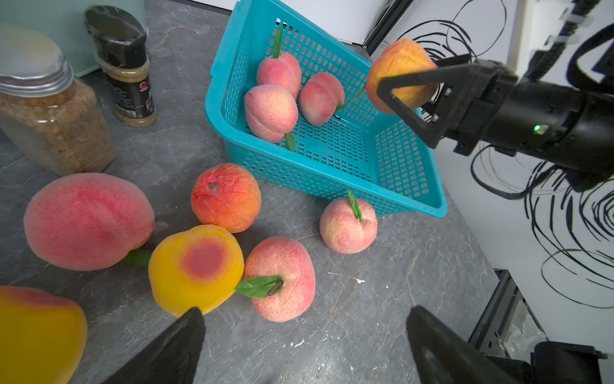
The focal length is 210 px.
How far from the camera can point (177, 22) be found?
1.153 ft

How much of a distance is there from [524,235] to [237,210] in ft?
2.231

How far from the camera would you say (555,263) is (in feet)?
1.606

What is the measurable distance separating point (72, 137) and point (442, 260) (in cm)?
57.5

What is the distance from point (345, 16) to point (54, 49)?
670mm

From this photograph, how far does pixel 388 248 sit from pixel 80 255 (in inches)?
15.40

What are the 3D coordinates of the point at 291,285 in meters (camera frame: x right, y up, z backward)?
(-0.013, -0.083, -0.207)

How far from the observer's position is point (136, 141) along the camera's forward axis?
252 mm

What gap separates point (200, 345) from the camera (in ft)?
0.303

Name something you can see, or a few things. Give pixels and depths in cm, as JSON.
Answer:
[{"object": "rectangular teal perforated plastic basket", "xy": [315, 170], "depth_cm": 22.7}, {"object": "pink leafed peach", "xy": [282, 283], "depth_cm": 20.9}, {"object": "round yellow-orange toy peach", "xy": [395, 58], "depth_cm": 21.0}]

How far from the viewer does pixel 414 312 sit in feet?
0.295

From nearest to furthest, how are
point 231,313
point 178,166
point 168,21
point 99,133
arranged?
point 99,133 → point 231,313 → point 178,166 → point 168,21

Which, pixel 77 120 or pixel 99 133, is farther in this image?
pixel 99 133

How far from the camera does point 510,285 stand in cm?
53.7

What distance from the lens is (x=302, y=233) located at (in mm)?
313

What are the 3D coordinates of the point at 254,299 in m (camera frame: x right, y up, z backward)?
(-0.050, -0.096, -0.211)

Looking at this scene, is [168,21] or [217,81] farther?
[168,21]

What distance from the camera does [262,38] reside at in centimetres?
34.3
